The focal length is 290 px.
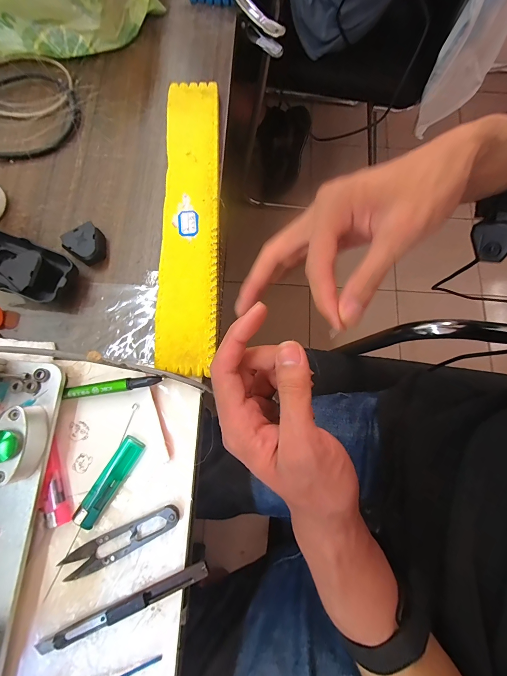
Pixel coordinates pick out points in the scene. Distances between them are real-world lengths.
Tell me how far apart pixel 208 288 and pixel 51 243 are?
180mm

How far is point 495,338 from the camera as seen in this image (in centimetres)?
33.8

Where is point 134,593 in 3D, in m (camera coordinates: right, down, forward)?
(-0.098, 0.210, 0.240)

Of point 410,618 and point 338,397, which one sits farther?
point 338,397

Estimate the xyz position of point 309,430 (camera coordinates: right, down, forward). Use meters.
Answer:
(0.030, 0.049, 0.156)

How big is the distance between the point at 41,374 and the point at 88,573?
173 mm

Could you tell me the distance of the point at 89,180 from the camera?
33.2 cm

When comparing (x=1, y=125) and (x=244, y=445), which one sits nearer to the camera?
(x=244, y=445)

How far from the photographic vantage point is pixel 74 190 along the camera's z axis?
32.9cm

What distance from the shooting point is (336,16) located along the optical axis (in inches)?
23.34

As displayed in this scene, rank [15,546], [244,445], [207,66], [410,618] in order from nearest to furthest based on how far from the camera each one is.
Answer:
[244,445] < [410,618] < [15,546] < [207,66]

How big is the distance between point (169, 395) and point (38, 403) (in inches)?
4.34

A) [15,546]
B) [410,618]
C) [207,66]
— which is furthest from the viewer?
[207,66]

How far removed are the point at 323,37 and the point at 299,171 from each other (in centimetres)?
42.3

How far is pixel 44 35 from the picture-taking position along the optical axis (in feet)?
1.138

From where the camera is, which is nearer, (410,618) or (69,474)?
(410,618)

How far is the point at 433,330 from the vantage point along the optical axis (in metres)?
0.358

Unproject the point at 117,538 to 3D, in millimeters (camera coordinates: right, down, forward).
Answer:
(-117, 173, 251)

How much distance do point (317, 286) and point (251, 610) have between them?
1.274ft

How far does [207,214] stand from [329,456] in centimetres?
26.5

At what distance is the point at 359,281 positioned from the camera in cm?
18.3

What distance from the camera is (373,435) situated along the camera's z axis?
350 mm

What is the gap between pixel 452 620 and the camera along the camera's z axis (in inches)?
9.91
